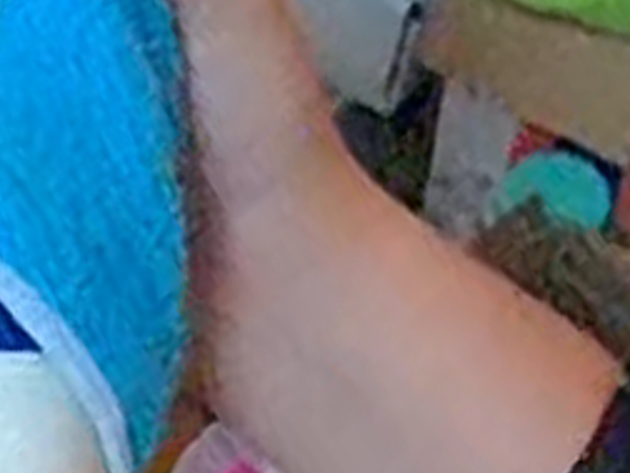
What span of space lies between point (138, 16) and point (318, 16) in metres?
0.501

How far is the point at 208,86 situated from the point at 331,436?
7.4cm

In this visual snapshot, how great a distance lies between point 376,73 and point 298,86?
0.476 m

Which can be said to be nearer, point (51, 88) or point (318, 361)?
point (51, 88)

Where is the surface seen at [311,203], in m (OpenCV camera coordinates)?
(-0.001, -0.006, 0.338)

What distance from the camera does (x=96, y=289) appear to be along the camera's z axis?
29.3 cm

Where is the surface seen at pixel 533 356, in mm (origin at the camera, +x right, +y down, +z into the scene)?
(42, 23, 359)

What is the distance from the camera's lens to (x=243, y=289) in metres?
0.347

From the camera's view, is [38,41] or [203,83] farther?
[203,83]

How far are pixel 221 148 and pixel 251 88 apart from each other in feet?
0.039

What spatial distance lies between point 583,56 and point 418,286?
355 millimetres

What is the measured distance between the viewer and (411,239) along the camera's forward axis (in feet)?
1.150

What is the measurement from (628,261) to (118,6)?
1.383 feet

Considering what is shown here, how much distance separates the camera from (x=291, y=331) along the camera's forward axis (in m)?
0.348

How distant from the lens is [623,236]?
68.2cm

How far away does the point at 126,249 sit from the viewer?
0.298 m

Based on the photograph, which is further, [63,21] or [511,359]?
[511,359]

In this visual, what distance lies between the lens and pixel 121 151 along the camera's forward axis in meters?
0.297

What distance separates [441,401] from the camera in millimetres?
352

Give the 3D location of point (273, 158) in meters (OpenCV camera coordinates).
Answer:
(-0.007, -0.014, 0.334)

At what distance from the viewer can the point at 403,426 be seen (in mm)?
353
